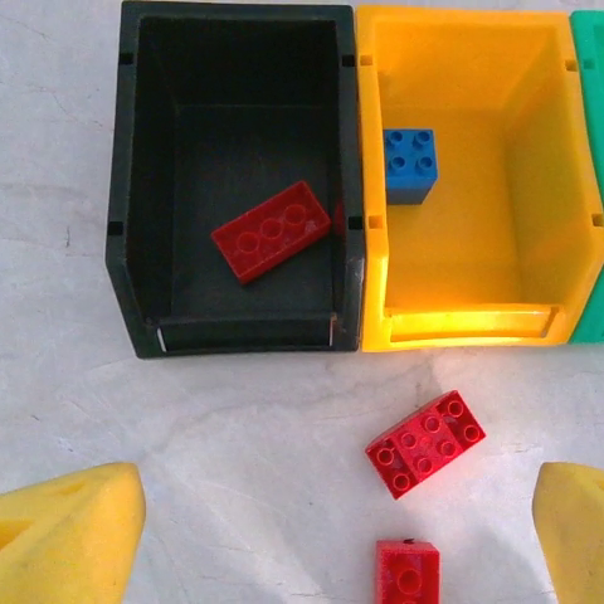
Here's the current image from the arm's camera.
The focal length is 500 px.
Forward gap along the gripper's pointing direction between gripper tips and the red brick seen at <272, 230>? Roughly 21.6 centimetres ahead of the tips.
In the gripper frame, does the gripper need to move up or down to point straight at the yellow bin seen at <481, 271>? Move the gripper down.
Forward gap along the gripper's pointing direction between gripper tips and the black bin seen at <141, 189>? Roughly 18.1 centimetres ahead of the tips.
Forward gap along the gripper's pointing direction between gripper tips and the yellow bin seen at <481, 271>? Roughly 22.6 centimetres ahead of the tips.
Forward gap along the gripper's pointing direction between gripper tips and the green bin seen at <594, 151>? Roughly 19.6 centimetres ahead of the tips.
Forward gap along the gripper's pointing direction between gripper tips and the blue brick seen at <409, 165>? Roughly 22.4 centimetres ahead of the tips.
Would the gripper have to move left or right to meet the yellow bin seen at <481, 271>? Right!
